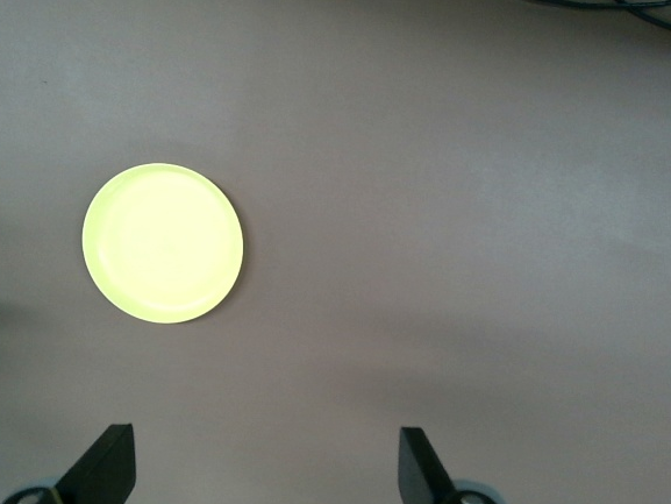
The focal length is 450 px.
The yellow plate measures 18.3 cm across.
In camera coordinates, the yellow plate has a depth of 52.3 cm.
